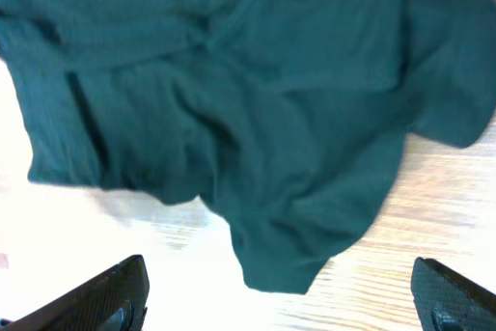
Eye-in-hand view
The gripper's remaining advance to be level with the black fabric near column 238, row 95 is 10 inches.
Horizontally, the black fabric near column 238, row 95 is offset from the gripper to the left.
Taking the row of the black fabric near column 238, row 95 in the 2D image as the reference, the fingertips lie below it.
